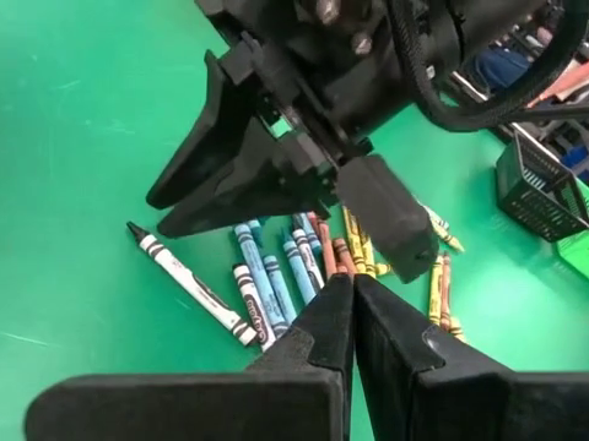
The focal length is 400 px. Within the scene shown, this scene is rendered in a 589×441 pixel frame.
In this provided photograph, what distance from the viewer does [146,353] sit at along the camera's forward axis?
18.1 cm

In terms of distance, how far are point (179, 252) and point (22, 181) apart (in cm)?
8.2

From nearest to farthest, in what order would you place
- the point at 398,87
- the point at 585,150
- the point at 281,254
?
the point at 398,87 → the point at 281,254 → the point at 585,150

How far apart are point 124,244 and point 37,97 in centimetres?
10.6

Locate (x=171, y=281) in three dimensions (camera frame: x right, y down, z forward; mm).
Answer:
(-63, 31, 208)

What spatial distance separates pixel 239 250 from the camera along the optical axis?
24.3 centimetres

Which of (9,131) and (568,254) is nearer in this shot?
(9,131)

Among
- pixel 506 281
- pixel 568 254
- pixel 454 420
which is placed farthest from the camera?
pixel 568 254

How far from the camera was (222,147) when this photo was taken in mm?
194

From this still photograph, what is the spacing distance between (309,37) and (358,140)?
0.04m

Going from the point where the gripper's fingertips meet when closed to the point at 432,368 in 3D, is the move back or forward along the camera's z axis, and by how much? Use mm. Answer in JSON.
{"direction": "back", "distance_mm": 51}

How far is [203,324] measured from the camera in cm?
20.3

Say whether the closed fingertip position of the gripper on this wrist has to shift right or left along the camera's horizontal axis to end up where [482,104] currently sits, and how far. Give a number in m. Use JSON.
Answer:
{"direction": "right", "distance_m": 0.044}

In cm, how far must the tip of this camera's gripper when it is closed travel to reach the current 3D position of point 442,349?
4.6

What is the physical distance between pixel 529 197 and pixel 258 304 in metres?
0.39

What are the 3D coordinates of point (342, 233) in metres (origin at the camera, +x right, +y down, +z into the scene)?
(0.037, 0.010, 0.300)

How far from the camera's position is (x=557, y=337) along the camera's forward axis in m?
0.38

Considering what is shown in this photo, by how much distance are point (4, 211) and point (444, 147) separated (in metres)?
0.48

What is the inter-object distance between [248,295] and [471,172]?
1.358 feet

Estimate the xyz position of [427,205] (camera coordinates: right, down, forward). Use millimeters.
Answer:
(137, -16, 400)

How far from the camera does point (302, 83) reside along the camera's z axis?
0.16 metres

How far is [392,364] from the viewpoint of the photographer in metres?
0.07

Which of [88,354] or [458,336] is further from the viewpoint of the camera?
[458,336]

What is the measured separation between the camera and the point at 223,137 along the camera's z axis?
0.19 m

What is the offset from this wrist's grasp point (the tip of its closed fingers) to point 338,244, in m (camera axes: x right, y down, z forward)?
(0.015, -0.003, 0.171)

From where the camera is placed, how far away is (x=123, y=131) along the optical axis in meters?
0.25

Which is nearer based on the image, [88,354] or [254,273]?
[88,354]
